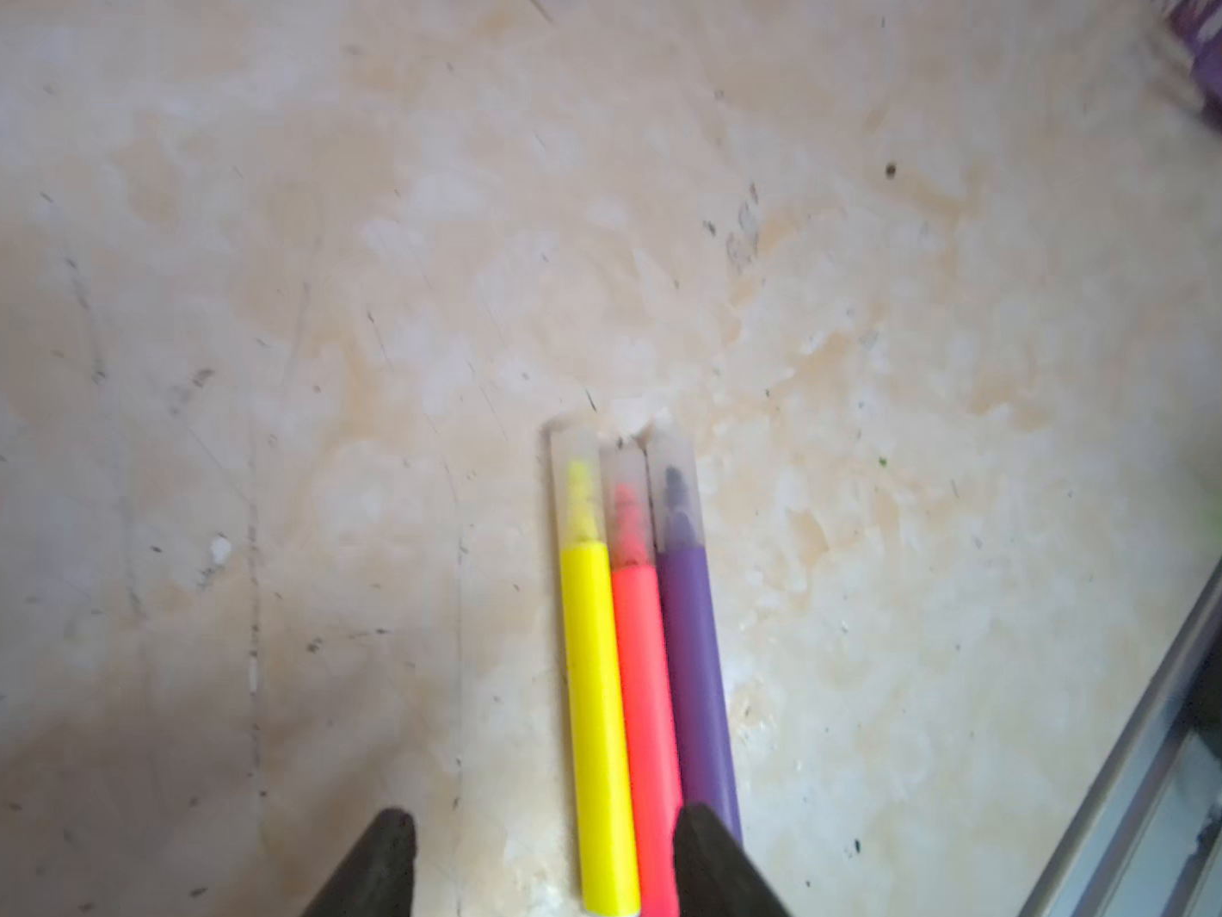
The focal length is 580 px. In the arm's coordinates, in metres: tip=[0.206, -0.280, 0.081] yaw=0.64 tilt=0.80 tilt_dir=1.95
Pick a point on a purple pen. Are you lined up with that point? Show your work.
Purple pen: at (678, 518)
Going straight down, the gripper lands at: (476, 782)
Gap right in the picture ≈ 0.061 m
Gap up in the picture ≈ 0.072 m
Picture right, in the arm's axes = (cos(yaw), sin(yaw)) = (cos(0.64), sin(0.64)) = (0.802, 0.597)
Picture up, in the arm's axes = (-sin(yaw), cos(yaw)) = (-0.597, 0.802)
Move = gap right * picture right + gap up * picture up = 0.061 * (0.802, 0.597) + 0.072 * (-0.597, 0.802) = (0.006, 0.094) m
Goal = tip + move = (0.206, -0.280) + (0.006, 0.094) = (0.212, -0.186) m
Distance to move = sqrt(0.006^2 + 0.094^2) = 0.094 m
Lined up (within 0.02 m)? 0.094 >= 0.02, so no
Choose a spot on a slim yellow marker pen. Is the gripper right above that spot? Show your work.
Slim yellow marker pen: at (574, 449)
Going straight down, the gripper lands at: (476, 782)
Gap right in the picture ≈ 0.028 m
Gap up in the picture ≈ 0.093 m
Picture right, in the arm's axes = (cos(yaw), sin(yaw)) = (cos(0.64), sin(0.64)) = (0.802, 0.597)
Picture up, in the arm's axes = (-sin(yaw), cos(yaw)) = (-0.597, 0.802)
Move = gap right * picture right + gap up * picture up = 0.028 * (0.802, 0.597) + 0.093 * (-0.597, 0.802) = (-0.033, 0.091) m
Goal = tip + move = (0.206, -0.280) + (-0.033, 0.091) = (0.173, -0.189) m
Distance to move = sqrt((-0.033)^2 + 0.091^2) = 0.097 m
Lined up (within 0.02 m)? 0.097 >= 0.02, so no
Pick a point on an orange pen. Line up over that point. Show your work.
Orange pen: at (644, 669)
Going straight down, the gripper lands at: (476, 782)
Gap right in the picture ≈ 0.046 m
Gap up in the picture ≈ 0.029 m
Picture right, in the arm's axes = (cos(yaw), sin(yaw)) = (cos(0.64), sin(0.64)) = (0.802, 0.597)
Picture up, in the arm's axes = (-sin(yaw), cos(yaw)) = (-0.597, 0.802)
Move = gap right * picture right + gap up * picture up = 0.046 * (0.802, 0.597) + 0.029 * (-0.597, 0.802) = (0.020, 0.051) m
Goal = tip + move = (0.206, -0.280) + (0.020, 0.051) = (0.226, -0.229) m
Distance to move = sqrt(0.020^2 + 0.051^2) = 0.055 m
Lined up to begin with (within 0.02 m)? 0.055 >= 0.02, so no
